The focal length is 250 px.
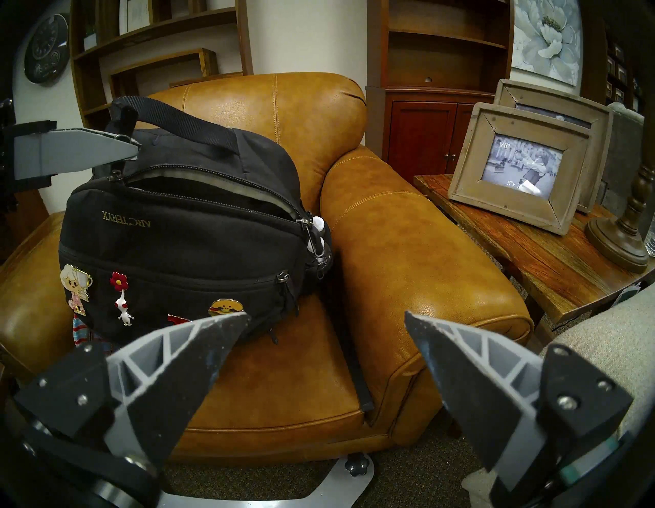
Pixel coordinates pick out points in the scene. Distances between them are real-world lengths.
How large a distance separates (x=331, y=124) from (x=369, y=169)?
0.674ft

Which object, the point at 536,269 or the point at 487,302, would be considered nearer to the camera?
the point at 487,302

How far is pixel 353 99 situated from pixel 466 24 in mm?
1504

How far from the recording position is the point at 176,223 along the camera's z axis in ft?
0.597

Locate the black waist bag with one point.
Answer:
[184,241]

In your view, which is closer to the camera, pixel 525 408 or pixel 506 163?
pixel 525 408

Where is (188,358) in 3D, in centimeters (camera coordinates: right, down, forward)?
(-4.2, 3.4, 7.2)

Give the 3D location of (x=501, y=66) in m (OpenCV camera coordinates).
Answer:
(1.170, -1.197, 1.348)

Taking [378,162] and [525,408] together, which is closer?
[525,408]

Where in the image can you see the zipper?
[225,205]

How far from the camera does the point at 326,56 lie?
1469mm

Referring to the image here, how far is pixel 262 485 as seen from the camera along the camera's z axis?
1.947 ft

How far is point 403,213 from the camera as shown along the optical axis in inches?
18.70

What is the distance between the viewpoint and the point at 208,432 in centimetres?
34.4

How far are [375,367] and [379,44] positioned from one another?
160.9 centimetres

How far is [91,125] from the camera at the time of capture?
1292 millimetres

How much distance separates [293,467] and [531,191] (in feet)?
3.190

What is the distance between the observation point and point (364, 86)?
5.262 ft

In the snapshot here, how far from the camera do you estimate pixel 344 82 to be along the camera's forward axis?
30.33 inches
